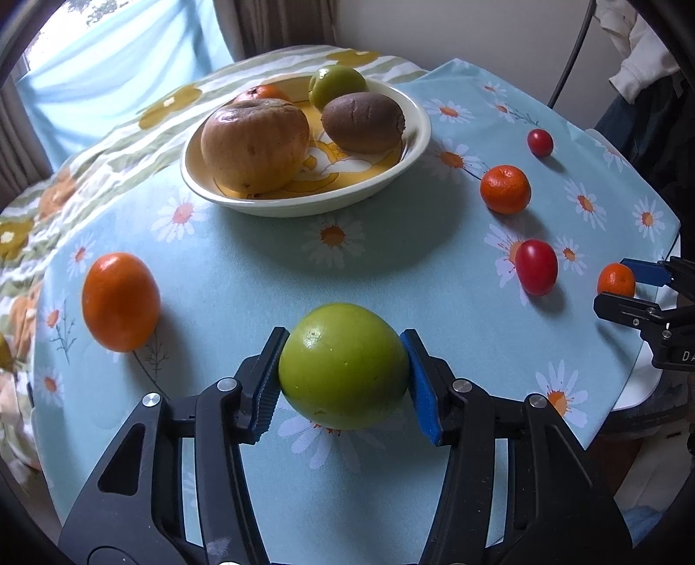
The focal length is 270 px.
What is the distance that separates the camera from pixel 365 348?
8.5cm

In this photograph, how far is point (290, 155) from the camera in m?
0.15

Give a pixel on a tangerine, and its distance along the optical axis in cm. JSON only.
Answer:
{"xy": [120, 302], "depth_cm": 10.4}

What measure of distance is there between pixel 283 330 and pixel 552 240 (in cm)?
20.1

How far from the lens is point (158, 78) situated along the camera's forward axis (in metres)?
0.84

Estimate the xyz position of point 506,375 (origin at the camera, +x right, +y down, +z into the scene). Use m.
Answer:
(0.089, 0.061, 0.120)

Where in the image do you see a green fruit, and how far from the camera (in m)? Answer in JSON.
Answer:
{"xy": [337, 85], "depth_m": 0.191}

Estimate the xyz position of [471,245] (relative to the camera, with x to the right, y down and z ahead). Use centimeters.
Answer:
(8.2, -1.3, 16.2)

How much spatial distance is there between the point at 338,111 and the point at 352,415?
0.628 feet

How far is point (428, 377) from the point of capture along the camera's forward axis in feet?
0.27

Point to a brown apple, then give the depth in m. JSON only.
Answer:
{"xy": [256, 146], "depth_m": 0.131}

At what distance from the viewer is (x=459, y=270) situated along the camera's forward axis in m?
0.15

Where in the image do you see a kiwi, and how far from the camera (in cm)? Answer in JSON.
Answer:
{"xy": [363, 123], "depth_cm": 17.2}

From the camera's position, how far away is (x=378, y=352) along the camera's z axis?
0.09 metres

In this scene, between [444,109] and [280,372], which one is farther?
[444,109]

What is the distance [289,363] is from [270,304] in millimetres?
68

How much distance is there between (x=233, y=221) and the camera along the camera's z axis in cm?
17.8

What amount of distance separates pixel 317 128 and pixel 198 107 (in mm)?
721

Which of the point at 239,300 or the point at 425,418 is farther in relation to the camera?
the point at 239,300

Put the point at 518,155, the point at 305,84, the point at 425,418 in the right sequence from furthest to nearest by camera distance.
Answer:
the point at 305,84
the point at 518,155
the point at 425,418

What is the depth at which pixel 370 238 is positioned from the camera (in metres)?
0.17

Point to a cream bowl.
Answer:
(408, 144)

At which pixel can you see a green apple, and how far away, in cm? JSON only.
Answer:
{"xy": [343, 365], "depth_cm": 8.1}
